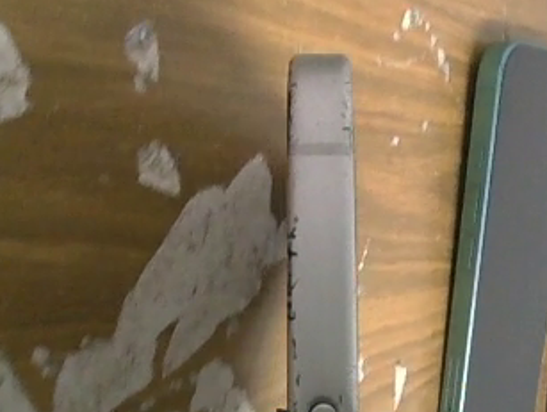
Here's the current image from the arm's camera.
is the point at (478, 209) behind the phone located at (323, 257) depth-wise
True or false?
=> true
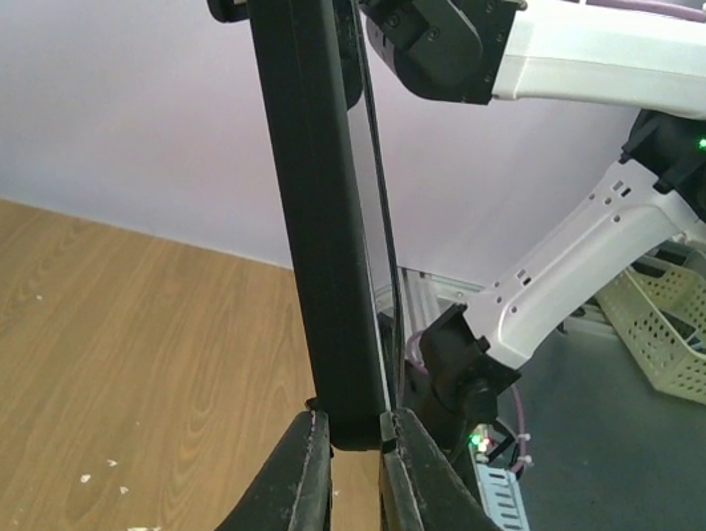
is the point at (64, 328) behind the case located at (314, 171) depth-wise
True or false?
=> true
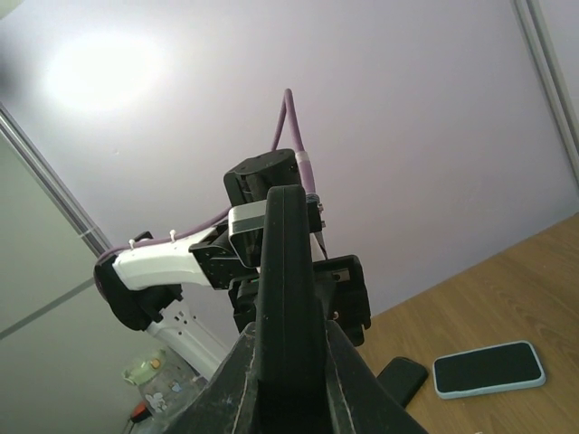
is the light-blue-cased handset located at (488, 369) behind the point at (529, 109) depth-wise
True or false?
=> false
